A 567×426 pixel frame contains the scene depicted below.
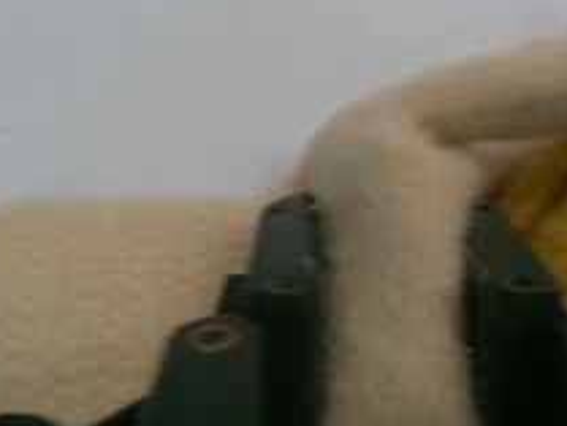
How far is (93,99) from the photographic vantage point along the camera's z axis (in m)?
0.140

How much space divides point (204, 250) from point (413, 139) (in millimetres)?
43

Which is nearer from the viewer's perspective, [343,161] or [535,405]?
[535,405]

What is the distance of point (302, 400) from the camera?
0.080 meters

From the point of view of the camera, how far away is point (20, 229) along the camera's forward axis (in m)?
0.127

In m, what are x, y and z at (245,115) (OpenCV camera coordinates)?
(-0.009, -0.023, 0.141)

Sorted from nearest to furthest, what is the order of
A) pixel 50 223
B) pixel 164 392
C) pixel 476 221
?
1. pixel 164 392
2. pixel 476 221
3. pixel 50 223

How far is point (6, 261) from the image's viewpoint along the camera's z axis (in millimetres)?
125

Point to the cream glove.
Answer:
(389, 332)

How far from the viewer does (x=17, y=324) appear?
0.342ft

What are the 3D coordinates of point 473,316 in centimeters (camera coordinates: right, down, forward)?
(2.7, 1.5, 8.2)

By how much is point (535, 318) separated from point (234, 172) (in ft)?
0.258

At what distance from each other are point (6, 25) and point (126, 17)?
28 mm

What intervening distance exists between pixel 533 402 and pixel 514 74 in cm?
5.2

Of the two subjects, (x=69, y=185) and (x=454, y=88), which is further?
(x=69, y=185)

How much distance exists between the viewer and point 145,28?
150 mm

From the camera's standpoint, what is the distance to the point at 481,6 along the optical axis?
0.537 feet

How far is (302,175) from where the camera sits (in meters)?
0.127
